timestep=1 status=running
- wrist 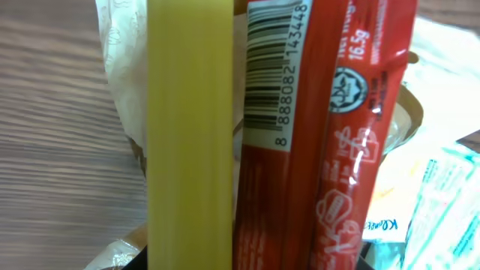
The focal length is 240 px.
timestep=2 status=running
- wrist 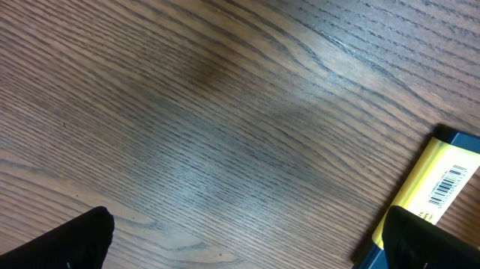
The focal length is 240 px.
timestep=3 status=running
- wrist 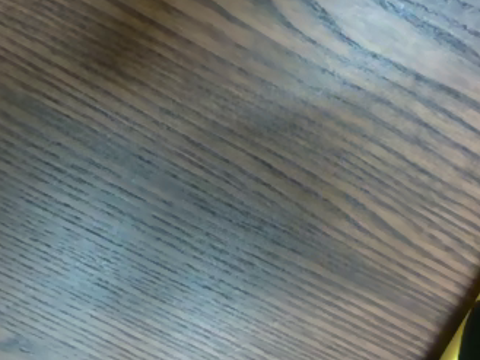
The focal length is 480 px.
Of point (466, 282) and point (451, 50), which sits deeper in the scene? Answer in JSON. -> {"estimate": "point (466, 282)"}
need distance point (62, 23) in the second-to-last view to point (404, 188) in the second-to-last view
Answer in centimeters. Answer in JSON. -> {"estimate_cm": 22.4}
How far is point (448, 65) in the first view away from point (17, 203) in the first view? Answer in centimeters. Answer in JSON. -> {"estimate_cm": 31.8}
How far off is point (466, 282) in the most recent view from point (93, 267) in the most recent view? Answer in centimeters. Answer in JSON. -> {"estimate_cm": 12.8}
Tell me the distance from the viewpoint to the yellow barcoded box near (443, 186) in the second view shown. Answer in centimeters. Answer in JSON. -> {"estimate_cm": 13.4}
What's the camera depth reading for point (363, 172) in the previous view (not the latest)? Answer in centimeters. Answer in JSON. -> {"estimate_cm": 15.2}
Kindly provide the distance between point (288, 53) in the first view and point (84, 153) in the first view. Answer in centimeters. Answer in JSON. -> {"estimate_cm": 15.3}
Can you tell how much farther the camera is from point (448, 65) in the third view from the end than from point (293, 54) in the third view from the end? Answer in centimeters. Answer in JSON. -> {"estimate_cm": 11.8}
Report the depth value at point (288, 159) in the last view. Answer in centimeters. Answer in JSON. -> {"estimate_cm": 15.3}
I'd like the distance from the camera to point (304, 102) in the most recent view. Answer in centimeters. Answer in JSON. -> {"estimate_cm": 14.6}
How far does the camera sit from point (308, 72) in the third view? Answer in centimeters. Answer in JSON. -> {"estimate_cm": 14.3}
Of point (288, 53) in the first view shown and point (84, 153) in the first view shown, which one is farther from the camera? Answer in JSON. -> {"estimate": "point (84, 153) in the first view shown"}
